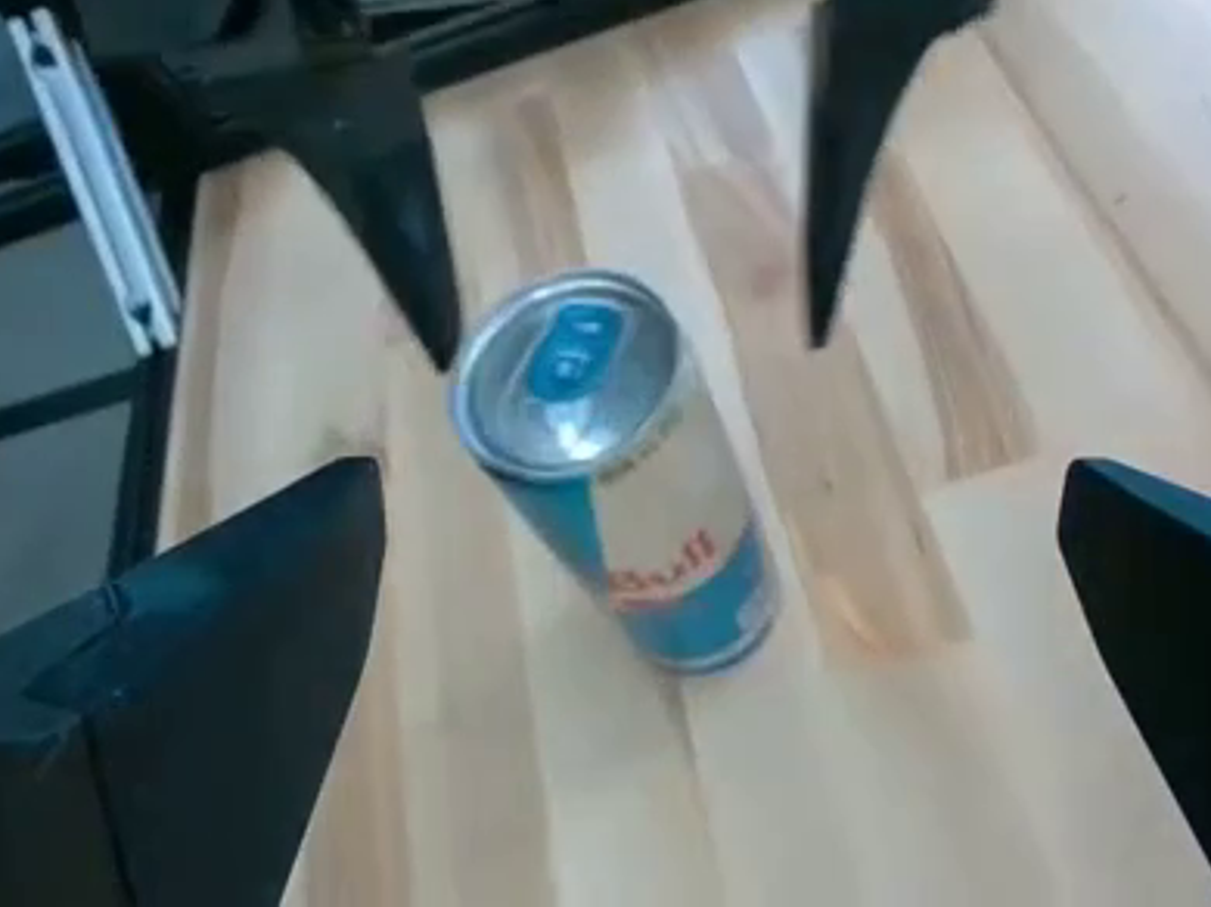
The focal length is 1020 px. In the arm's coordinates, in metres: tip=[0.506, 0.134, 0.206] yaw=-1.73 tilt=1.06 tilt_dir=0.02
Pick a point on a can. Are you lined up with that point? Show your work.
Can: pixel (585, 414)
Going straight down, the gripper lands at: (930, 886)
Error right in the image ≈ -0.046 m
Error up in the image ≈ 0.066 m
Image right, in the arm's axes = (cos(yaw), sin(yaw)) = (cos(-1.73), sin(-1.73)) = (-0.159, -0.987)
Image up, in the arm's axes = (-sin(yaw), cos(yaw)) = (0.987, -0.159)
Move = error right × image right + error up × image up = -0.046 × (-0.159, -0.987) + 0.066 × (0.987, -0.159) = (0.072, 0.035) m
Goal = tip + move = (0.506, 0.134) + (0.072, 0.035) = (0.578, 0.169) m
Length of the move = √(0.072² + 0.035²) = 0.080 m
Lined up (within 0.02 m)? 0.080 ≥ 0.02, so no
